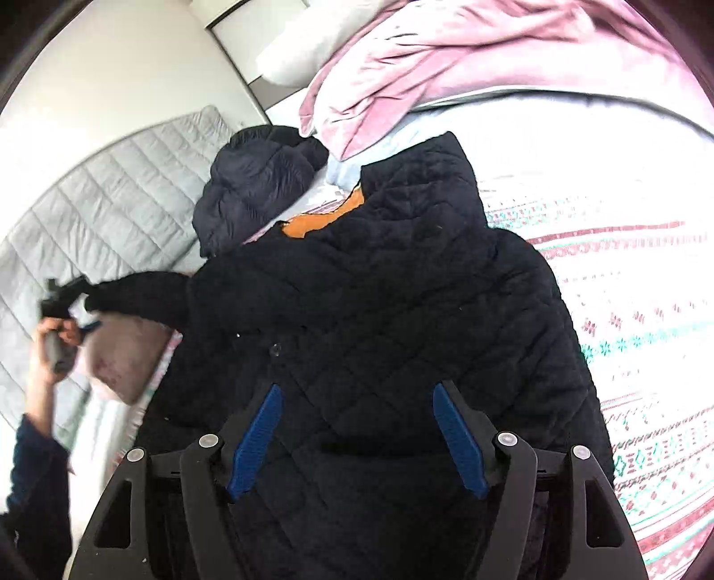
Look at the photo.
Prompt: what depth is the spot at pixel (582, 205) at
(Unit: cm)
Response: 24 cm

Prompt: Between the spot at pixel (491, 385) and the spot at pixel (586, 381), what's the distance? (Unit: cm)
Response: 8 cm

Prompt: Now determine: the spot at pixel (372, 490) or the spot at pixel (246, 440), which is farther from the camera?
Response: the spot at pixel (372, 490)

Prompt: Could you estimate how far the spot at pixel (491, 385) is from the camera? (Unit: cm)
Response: 17 cm

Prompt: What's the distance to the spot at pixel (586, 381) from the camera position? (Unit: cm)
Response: 14 cm

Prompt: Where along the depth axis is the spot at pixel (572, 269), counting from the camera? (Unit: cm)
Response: 21 cm

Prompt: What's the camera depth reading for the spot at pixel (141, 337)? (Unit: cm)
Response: 42 cm

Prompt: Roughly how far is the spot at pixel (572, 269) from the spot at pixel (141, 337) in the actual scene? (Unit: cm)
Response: 68 cm

